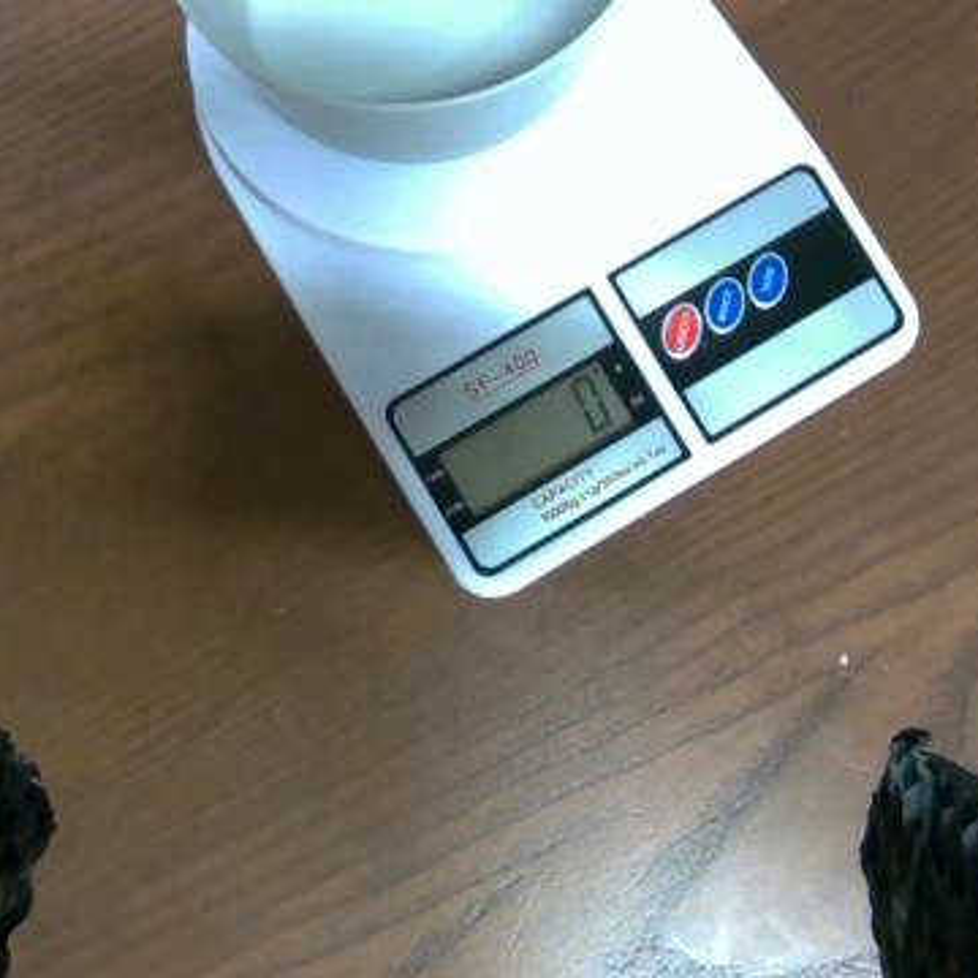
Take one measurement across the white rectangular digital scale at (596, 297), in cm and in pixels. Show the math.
True size ~ 15.0 cm
Edge pixels: (313, 336), (758, 69)
Size in pixels = sqrt((758 - 313)**2 + (336 - 69)**2) = 519 px
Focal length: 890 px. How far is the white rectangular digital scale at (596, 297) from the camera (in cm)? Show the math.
Depth = focal length * true size / size in pixels = 890 * 15.0 / 519 = 25.7 cm
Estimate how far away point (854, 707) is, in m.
0.244
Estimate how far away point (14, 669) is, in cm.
25.8
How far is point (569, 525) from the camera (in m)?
0.242
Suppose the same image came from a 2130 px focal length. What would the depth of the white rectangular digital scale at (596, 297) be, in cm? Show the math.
Depth = focal length * true size / size in pixels = 2130 * 15.0 / 519 = 61.6 cm
